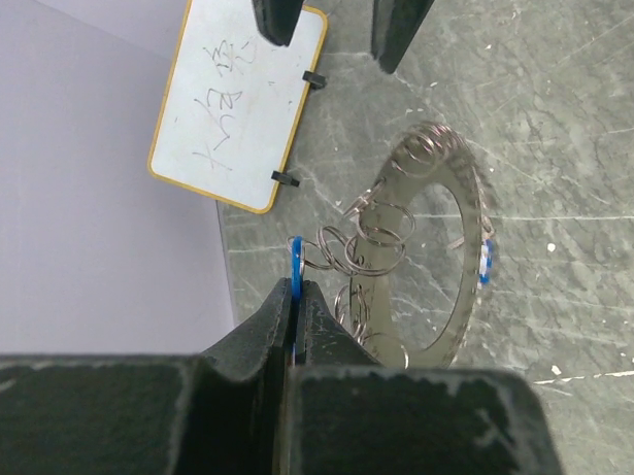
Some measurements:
**Which is the more distant of the point at 571,326 and the point at 464,471?**
the point at 571,326

**Which is the more distant of the point at 173,311 and the point at 505,323?**
the point at 173,311

**Which is the more distant of the point at 632,418 and the point at 522,29?**
the point at 522,29

**What is the distance between the point at 173,311 and the point at 522,29, measured point to point?**
approximately 59.1 centimeters

**Where along the depth axis is the point at 539,366, counting from the camera?**
approximately 37.1 centimeters

**Please determine how far apart the point at 571,326 and the point at 632,418 are.**
approximately 8.1 centimeters

